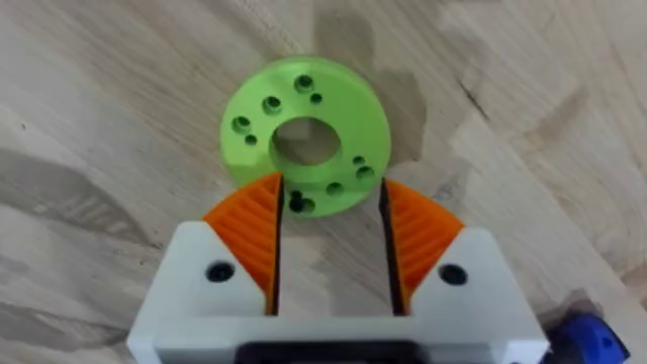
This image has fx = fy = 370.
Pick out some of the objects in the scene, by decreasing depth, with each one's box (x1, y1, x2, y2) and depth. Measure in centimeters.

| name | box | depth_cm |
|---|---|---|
| blue plastic object | [543, 313, 630, 364] | 25.7 |
| green round plastic disc | [220, 57, 390, 216] | 17.4 |

